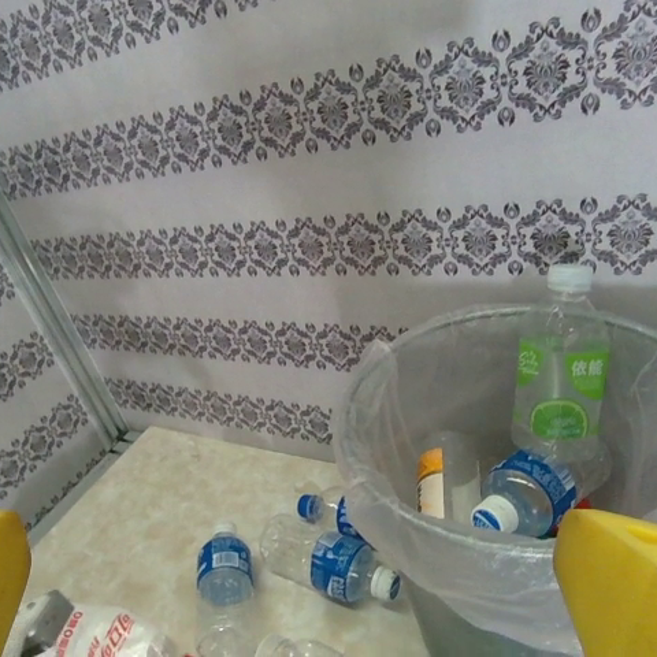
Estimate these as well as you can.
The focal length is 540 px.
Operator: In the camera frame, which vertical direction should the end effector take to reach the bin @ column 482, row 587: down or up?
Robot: down
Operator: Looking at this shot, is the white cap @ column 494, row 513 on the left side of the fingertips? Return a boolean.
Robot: false
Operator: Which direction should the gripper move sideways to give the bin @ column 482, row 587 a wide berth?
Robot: left
